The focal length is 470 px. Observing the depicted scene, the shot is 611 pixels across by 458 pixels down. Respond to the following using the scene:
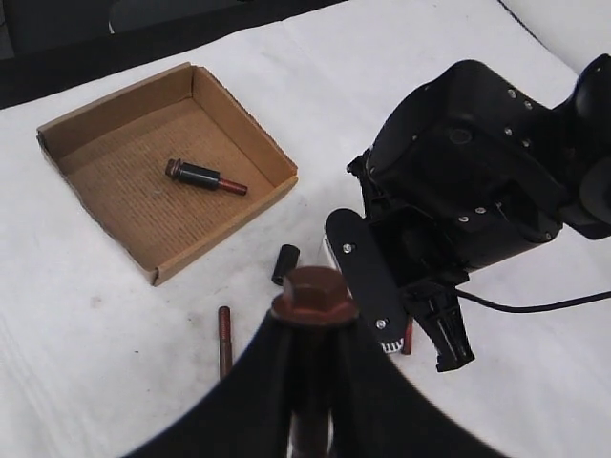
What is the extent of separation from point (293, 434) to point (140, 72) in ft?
1.463

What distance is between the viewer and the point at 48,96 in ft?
1.420

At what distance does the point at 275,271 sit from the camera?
1.341 feet

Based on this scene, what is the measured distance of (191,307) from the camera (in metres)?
0.383

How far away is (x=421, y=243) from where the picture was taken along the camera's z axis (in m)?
0.281

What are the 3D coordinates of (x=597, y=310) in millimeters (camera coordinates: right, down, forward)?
(314, 111, 515)

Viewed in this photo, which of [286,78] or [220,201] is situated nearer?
[220,201]

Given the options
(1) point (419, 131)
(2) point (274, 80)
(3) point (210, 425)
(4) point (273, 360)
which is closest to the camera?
(3) point (210, 425)

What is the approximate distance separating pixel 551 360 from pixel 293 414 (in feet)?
1.467

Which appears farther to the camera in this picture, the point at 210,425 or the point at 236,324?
the point at 236,324

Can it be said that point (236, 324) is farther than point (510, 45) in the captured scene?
No

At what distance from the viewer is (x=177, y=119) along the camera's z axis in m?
0.463

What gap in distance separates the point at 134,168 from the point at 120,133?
39 mm

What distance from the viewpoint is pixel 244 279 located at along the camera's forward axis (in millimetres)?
409

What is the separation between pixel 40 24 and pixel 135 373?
2.183ft

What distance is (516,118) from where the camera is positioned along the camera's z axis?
0.774 ft

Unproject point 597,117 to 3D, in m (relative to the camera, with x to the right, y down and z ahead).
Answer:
(0.131, -0.041, 0.214)

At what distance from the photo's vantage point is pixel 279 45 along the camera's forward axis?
557 mm

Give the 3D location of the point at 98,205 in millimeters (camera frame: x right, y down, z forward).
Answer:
(-174, -2, 398)

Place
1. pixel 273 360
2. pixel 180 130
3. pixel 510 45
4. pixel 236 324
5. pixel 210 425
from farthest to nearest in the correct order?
pixel 510 45
pixel 180 130
pixel 236 324
pixel 273 360
pixel 210 425

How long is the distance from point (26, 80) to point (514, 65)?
2.020ft

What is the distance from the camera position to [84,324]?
35.4 centimetres

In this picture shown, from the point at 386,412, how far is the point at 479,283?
1.458ft
